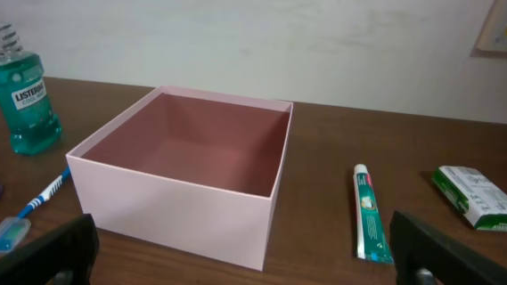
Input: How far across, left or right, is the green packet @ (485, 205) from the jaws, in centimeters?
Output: 27.9cm to the right
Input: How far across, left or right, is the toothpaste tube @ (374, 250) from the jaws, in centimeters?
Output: 13.6cm to the right
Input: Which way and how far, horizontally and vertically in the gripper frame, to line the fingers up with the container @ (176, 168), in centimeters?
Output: 8.4cm to the left, 15.2cm down
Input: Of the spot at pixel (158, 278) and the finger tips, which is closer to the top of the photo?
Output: The finger tips
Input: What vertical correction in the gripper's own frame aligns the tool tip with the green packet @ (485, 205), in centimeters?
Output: 14.6cm down
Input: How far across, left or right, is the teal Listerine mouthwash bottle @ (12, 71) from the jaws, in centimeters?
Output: 28.6cm to the left
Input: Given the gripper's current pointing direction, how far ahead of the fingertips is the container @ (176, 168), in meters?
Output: Roughly 0.267m
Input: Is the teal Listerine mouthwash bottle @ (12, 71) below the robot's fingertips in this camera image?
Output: No
